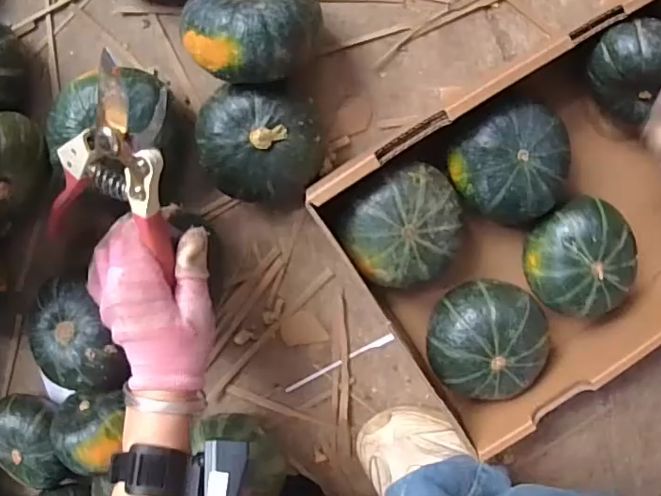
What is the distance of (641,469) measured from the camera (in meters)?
0.54

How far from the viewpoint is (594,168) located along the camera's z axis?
51.6 centimetres

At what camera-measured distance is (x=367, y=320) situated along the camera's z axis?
496 mm

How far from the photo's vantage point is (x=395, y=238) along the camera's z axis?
1.342ft

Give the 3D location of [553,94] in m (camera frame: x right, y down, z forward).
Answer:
(0.187, -0.133, 0.448)

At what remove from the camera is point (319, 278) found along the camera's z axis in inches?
19.24

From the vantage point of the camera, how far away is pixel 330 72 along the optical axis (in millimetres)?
457

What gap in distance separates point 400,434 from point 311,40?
0.33 meters

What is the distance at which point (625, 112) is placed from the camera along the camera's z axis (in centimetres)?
41.7

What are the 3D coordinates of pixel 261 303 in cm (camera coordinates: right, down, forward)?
(-5.9, 4.7, 48.9)

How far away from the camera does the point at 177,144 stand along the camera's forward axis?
1.427ft

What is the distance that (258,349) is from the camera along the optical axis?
0.50m

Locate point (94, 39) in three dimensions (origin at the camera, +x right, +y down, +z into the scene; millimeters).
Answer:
(-196, -182, 437)
